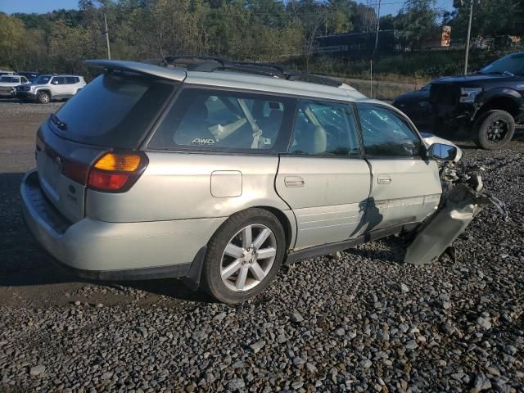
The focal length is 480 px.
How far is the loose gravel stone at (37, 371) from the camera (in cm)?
265.6
